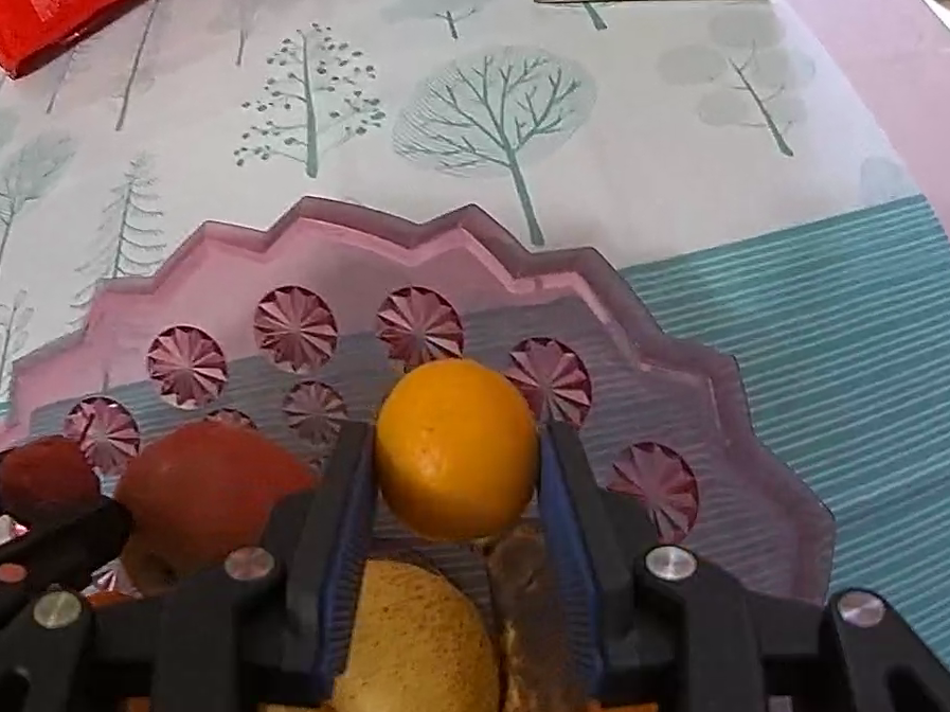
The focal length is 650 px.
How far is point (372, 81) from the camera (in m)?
0.33
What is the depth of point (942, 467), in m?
0.17
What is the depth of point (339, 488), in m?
0.10
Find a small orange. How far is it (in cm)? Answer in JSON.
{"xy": [456, 449], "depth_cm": 10.8}
